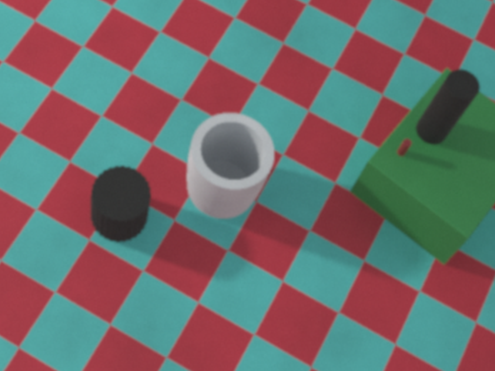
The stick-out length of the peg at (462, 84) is 0.050 metres.
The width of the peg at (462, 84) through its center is 0.017 metres.
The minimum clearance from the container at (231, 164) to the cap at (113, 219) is 0.022 metres.
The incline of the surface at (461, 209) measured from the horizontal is 0 degrees.
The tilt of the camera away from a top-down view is 25 degrees.
